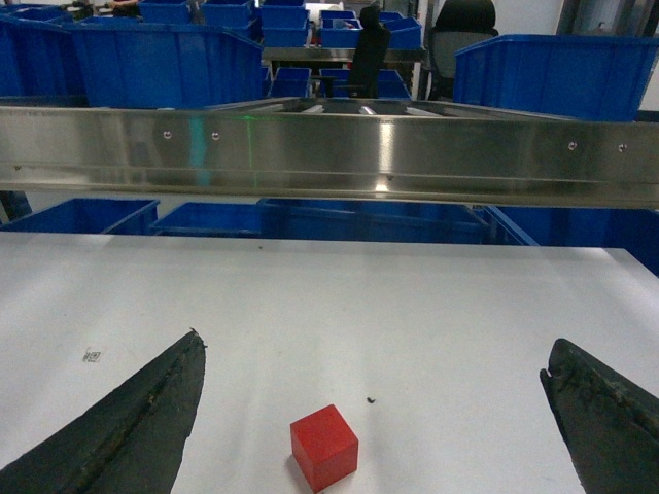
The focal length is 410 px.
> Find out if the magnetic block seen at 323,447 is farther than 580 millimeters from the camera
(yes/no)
No
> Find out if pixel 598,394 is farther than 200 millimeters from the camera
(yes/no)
No
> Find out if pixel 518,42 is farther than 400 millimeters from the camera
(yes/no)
Yes
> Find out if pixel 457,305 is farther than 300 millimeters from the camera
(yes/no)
Yes
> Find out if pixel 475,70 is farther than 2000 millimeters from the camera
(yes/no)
No
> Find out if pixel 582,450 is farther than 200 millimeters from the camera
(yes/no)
No
